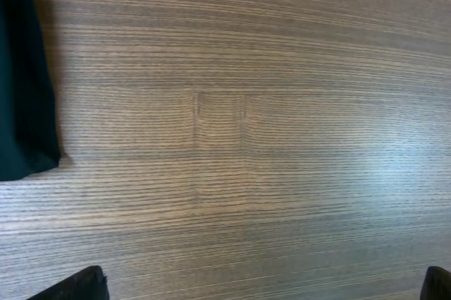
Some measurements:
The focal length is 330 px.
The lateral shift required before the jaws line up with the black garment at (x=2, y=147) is 14.8 centimeters left.
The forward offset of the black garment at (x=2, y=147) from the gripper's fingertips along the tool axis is 9.5 centimeters.
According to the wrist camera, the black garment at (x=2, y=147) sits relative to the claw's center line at 0.3 centimeters up.
